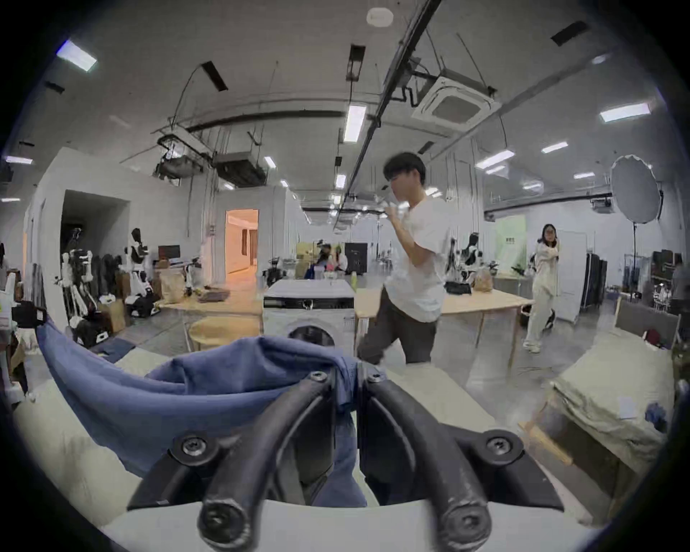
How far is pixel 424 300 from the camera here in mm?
902

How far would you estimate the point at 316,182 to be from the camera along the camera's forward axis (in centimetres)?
799.0

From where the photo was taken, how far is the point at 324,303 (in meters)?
1.231

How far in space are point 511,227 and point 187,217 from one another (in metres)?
8.526

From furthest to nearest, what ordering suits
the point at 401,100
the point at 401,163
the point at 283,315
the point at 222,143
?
the point at 222,143 > the point at 401,100 > the point at 283,315 > the point at 401,163

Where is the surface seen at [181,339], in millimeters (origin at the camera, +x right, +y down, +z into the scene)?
(-2125, 814, 2014)

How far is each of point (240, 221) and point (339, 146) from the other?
4546mm

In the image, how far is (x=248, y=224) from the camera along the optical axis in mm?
6161

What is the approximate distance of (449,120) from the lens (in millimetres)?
2282

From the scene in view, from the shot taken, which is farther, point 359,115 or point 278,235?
point 278,235

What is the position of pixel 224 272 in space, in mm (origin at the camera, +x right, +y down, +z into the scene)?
(-3815, -107, 5728)

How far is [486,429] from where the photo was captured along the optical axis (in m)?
0.436

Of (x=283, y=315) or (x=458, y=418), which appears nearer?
(x=458, y=418)

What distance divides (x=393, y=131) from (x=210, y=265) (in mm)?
7203

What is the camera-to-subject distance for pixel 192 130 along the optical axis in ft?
8.615

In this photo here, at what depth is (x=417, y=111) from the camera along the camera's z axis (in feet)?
7.382

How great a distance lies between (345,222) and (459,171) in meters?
4.615

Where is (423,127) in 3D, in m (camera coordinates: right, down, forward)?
(2.464, -4.647, 4.987)

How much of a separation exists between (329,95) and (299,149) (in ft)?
13.053

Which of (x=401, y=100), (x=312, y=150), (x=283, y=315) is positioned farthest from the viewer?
(x=312, y=150)

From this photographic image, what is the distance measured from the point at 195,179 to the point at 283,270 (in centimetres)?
497.8

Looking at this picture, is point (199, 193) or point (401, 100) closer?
point (401, 100)

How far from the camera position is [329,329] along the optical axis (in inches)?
49.55
